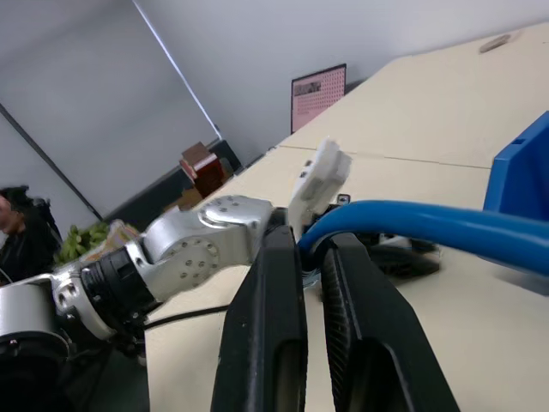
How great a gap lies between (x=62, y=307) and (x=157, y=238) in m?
0.09

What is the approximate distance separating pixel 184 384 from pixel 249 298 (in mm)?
282

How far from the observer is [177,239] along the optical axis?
25.6 centimetres

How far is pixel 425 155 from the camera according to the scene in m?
0.41

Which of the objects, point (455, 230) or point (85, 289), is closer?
point (455, 230)

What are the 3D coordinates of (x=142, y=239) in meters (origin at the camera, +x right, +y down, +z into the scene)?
(-0.105, 0.028, 0.280)

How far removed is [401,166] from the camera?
41.6cm

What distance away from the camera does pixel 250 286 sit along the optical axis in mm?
72

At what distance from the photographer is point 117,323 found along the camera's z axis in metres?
0.26

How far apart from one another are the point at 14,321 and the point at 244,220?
174 millimetres

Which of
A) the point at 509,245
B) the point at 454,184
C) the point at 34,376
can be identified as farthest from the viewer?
the point at 454,184

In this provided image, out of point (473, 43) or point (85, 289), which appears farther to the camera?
point (473, 43)

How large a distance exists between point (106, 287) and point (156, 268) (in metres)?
0.04

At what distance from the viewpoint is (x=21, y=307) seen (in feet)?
0.78

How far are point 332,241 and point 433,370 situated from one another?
1.37 inches

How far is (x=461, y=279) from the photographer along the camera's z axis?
250mm

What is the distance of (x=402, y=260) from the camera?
27.7cm

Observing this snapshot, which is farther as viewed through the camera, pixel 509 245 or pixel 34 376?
pixel 34 376

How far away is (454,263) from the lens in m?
0.27

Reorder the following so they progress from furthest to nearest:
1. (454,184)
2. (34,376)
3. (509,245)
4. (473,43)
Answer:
1. (473,43)
2. (454,184)
3. (34,376)
4. (509,245)

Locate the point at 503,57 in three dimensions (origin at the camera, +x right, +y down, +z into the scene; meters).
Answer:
(0.360, -0.228, 0.516)

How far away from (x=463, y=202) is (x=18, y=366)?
14.59 inches

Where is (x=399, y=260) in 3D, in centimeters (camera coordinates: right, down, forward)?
(10.6, 4.5, 27.7)
